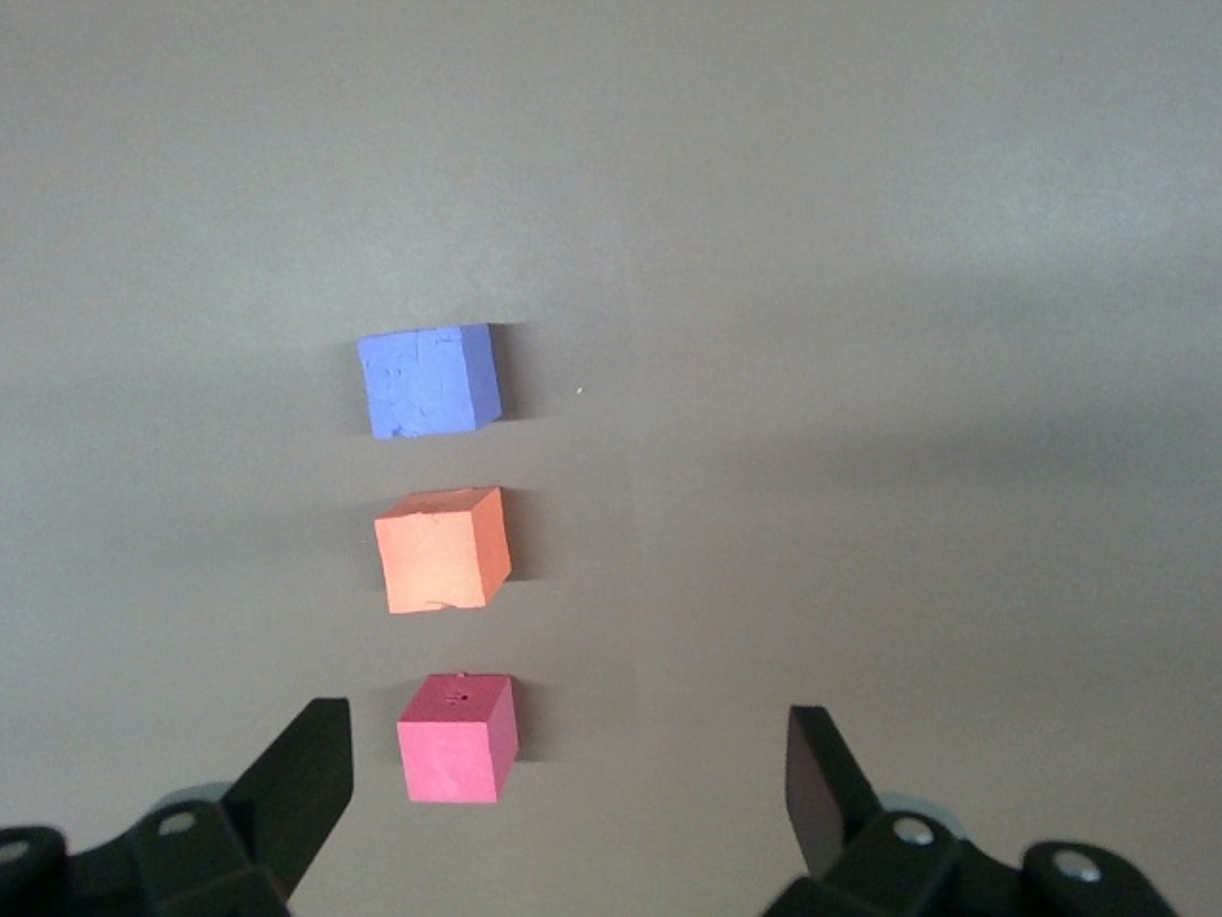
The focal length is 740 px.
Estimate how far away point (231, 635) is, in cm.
53.5
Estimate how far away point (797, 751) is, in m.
0.145
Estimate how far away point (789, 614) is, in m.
0.487
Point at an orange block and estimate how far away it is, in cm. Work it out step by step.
Location: (443, 545)
Edge pixels: (382, 558), (507, 543)
Size in pixels = sqrt((507 - 382)^2 + (558 - 543)^2) = 126 px
Actual size: about 8.0 cm
Depth = focal length * actual size / size in pixels = 740 * 8.0 / 126 = 47.0 cm
